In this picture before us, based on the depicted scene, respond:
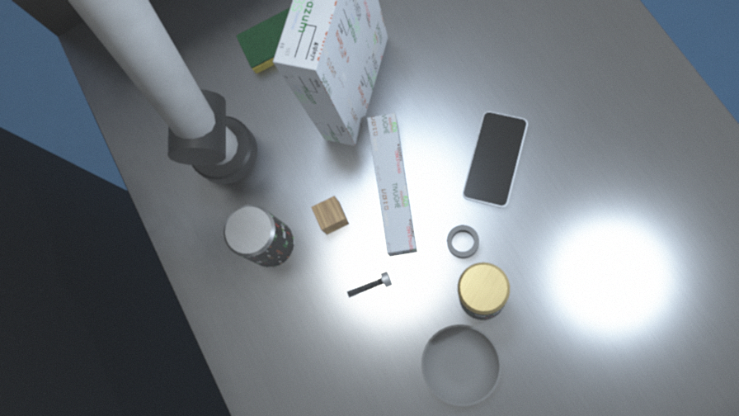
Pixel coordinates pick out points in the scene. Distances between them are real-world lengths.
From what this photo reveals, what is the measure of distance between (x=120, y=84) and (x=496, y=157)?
25.35 inches

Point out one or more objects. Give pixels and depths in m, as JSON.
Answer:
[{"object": "block", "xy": [330, 215], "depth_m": 0.958}, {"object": "can", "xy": [483, 290], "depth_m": 0.817}, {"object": "bowl", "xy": [461, 365], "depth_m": 0.914}]

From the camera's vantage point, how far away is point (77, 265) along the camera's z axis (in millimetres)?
1286

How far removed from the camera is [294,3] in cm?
77.7

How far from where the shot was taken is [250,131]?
103.0cm

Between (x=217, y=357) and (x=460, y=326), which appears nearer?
(x=460, y=326)

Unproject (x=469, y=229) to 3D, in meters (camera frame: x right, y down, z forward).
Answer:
(0.145, 0.030, 0.942)

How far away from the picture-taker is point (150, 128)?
3.546 feet

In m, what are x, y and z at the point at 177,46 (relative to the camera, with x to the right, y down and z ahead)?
(-0.327, -0.275, 1.109)

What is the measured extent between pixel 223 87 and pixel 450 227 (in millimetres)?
442

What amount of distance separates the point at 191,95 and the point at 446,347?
48.5 centimetres

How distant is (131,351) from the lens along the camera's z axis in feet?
4.266

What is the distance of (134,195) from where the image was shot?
105.7 cm

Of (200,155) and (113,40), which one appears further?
(200,155)

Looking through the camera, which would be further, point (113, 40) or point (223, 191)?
point (223, 191)

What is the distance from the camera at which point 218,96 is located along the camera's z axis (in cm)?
92.9

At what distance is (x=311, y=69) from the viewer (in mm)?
755

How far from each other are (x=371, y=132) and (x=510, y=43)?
0.866ft
